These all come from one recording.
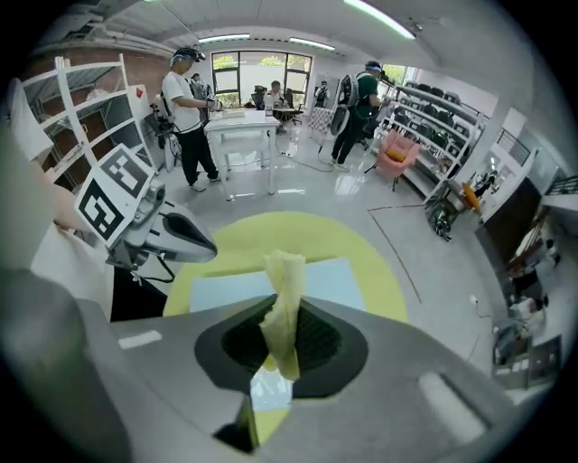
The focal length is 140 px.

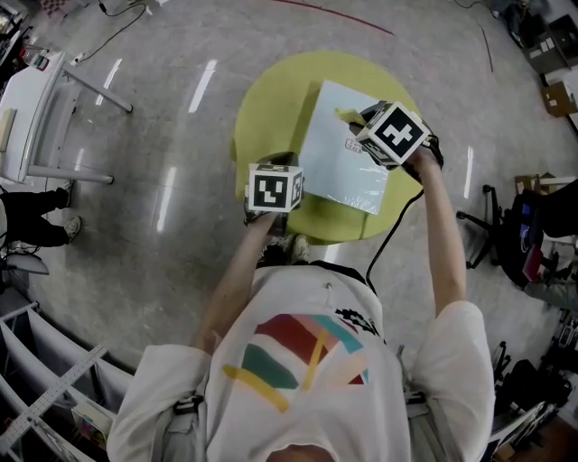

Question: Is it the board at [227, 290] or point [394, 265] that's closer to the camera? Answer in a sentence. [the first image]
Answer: Comparing how far the board at [227, 290] and point [394, 265] are from the camera, the nearer is the board at [227, 290].

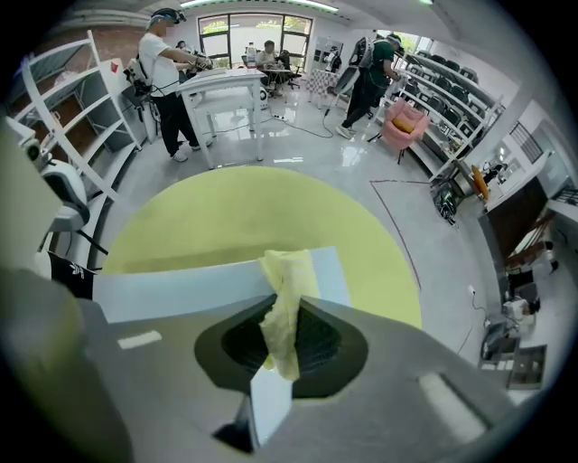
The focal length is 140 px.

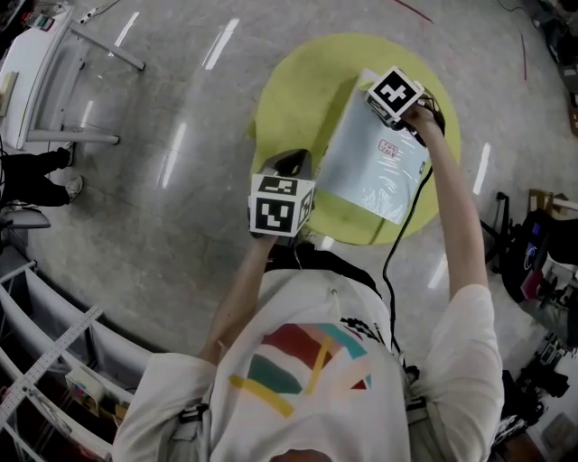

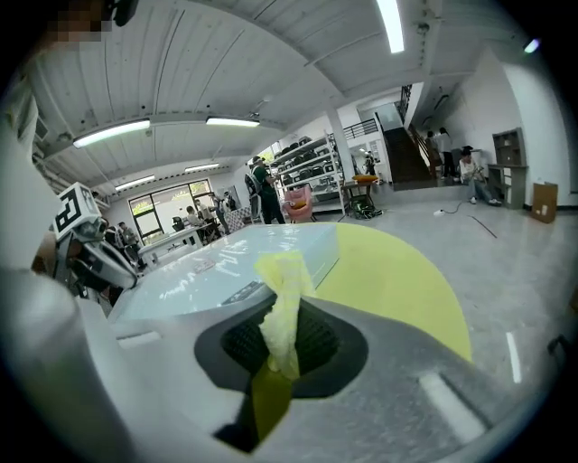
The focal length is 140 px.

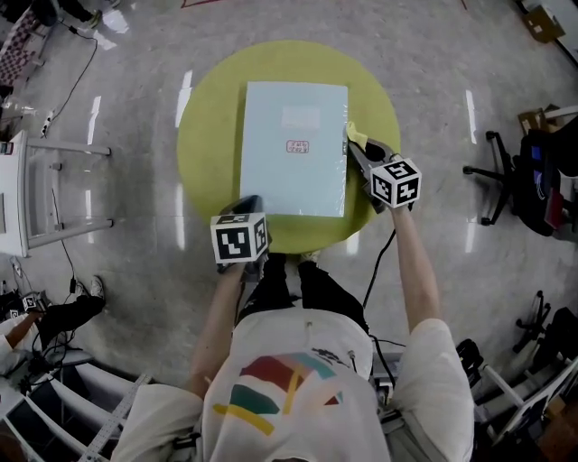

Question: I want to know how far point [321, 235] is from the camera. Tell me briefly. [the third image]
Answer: From the lens, point [321, 235] is about 20.5 centimetres away.

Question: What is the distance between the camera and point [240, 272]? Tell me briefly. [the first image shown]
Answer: The scene depth at point [240, 272] is 30.6 centimetres.

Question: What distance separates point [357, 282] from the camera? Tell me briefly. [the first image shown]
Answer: The camera sees point [357, 282] at a depth of 30.9 centimetres.

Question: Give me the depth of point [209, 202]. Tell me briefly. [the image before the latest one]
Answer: Along the camera's viewing axis, point [209, 202] is 544.8 centimetres out.

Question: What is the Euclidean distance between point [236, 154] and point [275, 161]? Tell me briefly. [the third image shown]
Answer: The distance separating point [236, 154] and point [275, 161] is roughly 44.3 centimetres.

